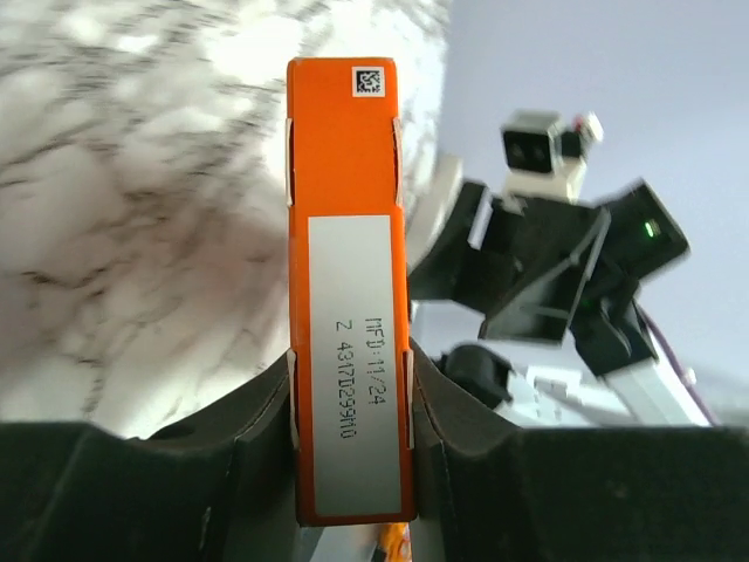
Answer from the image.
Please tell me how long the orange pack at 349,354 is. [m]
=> I'd say 0.105 metres.
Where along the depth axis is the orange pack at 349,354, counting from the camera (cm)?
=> 10.1 centimetres from the camera.
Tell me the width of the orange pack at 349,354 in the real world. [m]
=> About 0.026 metres.
